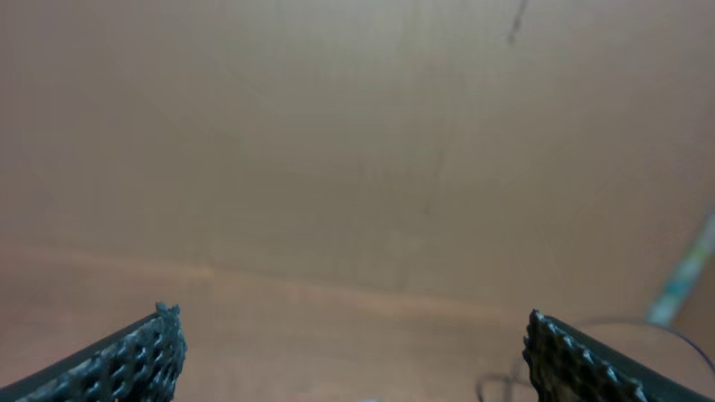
Who is nearer to the camera, the spot at pixel (60, 207) or the spot at pixel (665, 64)?
the spot at pixel (60, 207)
I'd like the distance from the camera to the spot at pixel (248, 35). Answer in centimeters.
56.9 cm
distance camera the spot at pixel (659, 298)
Answer in centimeters.
91.1 cm
The spot at pixel (591, 83) — depth, in centimeters?
68.7 cm
